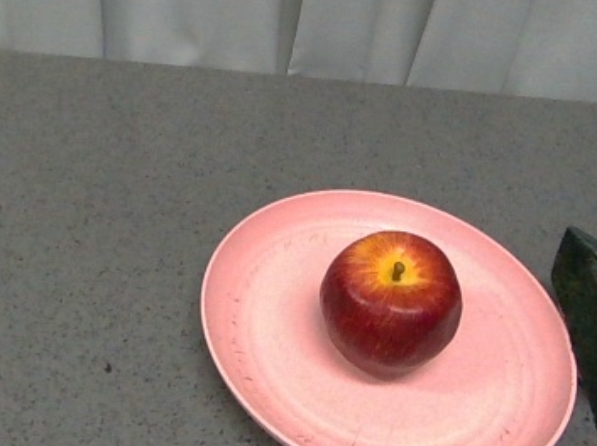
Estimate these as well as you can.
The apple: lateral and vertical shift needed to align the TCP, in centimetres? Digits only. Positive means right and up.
(+9.6, -20.2)
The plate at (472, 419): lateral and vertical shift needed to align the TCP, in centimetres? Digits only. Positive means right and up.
(+14.6, -27.5)
